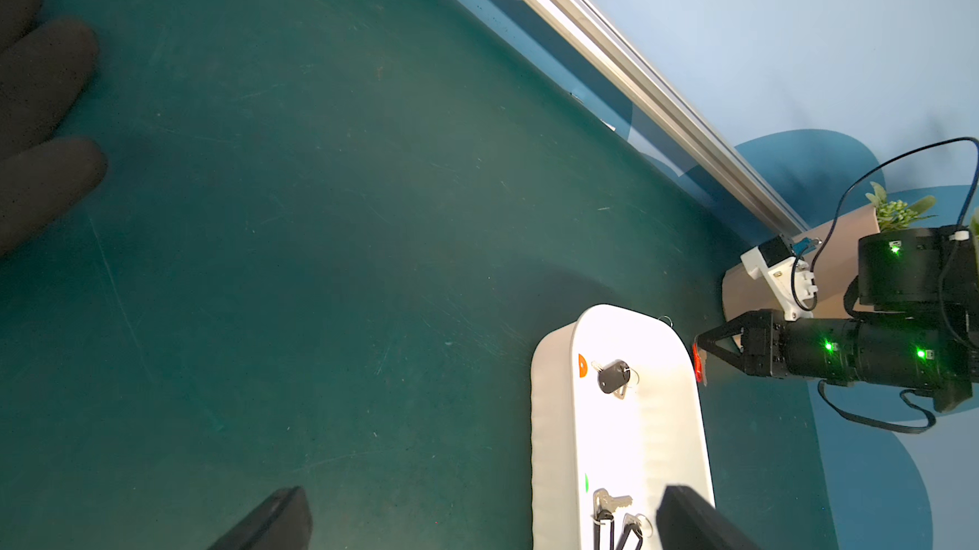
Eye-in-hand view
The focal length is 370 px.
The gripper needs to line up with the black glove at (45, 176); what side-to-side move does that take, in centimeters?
17.4 to the left
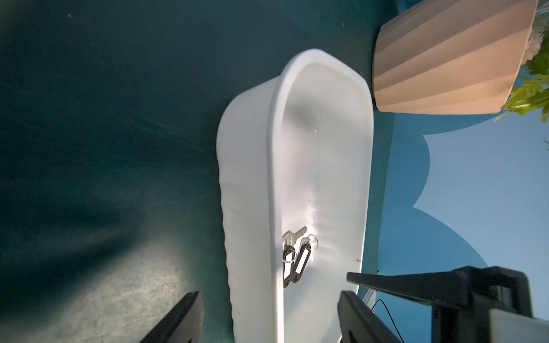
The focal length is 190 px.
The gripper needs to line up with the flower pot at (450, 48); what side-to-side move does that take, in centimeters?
24.8 to the right
